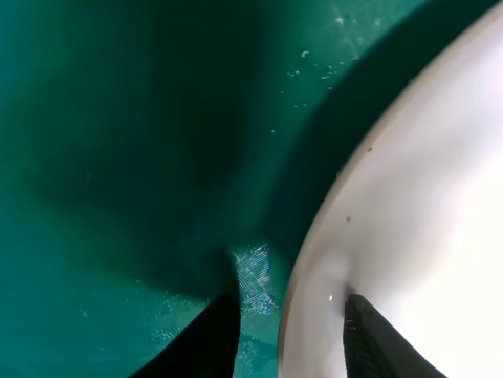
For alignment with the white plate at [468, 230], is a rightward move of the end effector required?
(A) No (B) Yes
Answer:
B
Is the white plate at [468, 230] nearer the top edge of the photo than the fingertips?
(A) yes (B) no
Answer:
A
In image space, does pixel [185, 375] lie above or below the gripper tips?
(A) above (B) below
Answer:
B
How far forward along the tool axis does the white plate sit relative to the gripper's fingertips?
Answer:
14 mm
